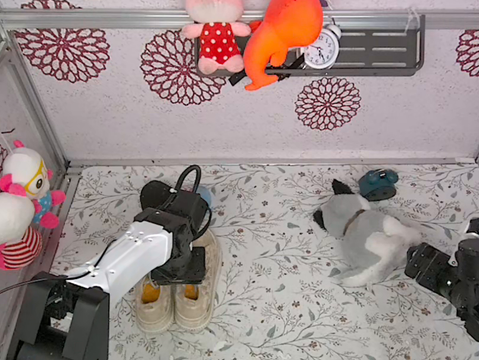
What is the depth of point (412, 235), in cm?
95.6
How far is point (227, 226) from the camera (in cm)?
110.7
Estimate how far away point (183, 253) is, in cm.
71.6
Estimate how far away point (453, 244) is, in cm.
107.3
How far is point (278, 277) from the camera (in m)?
1.008
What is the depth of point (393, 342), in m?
0.913
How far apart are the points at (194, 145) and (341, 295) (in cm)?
57.9
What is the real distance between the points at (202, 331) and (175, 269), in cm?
21.4
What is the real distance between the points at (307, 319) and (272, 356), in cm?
11.1
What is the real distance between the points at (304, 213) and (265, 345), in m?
0.362
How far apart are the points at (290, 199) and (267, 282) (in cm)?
25.2
